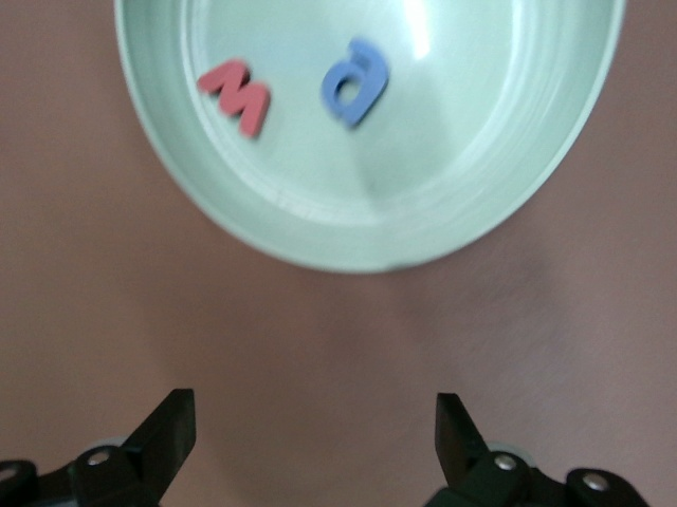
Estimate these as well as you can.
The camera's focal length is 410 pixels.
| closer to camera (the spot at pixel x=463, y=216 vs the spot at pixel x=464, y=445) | The spot at pixel x=464, y=445. |
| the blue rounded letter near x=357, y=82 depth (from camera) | 18.2 cm. |
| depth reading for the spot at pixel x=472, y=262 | 20.9 cm. |
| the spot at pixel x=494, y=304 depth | 21.4 cm. |
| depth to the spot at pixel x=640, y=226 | 18.9 cm. |
